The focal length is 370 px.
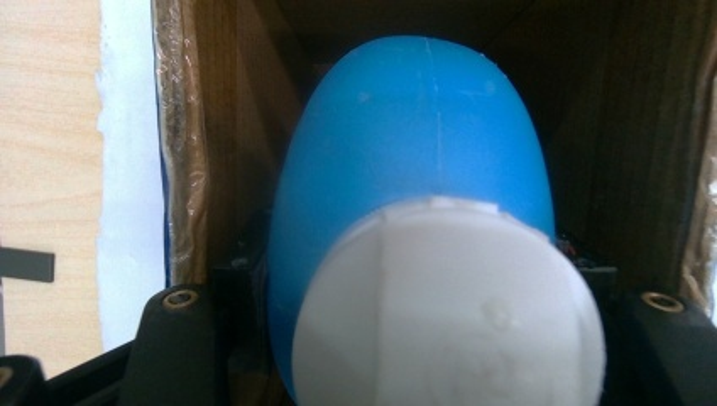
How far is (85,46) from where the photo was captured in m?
0.238

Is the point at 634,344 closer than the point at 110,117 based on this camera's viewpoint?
Yes

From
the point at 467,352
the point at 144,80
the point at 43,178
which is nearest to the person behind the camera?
the point at 467,352

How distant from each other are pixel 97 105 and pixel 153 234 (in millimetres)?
94

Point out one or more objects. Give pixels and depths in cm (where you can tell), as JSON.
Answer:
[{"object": "white cap", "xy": [454, 308], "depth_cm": 5.2}, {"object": "blue bottle", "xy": [415, 144]}]

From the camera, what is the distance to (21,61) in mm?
241

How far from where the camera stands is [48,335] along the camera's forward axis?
26.3 cm

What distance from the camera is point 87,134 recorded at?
0.245m

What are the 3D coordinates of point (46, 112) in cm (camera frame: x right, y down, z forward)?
(-21.0, -6.1, 24.4)

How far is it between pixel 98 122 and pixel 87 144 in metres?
0.024

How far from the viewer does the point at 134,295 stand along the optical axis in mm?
244

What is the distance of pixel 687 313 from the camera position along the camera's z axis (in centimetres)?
6.3

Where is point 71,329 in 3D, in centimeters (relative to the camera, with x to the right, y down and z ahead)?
(-20.7, 9.0, 26.2)

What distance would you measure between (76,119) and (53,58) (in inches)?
1.62

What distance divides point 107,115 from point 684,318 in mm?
285

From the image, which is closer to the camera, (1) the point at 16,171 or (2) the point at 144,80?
(2) the point at 144,80

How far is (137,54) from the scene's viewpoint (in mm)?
228

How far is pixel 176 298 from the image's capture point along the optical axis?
0.069 meters
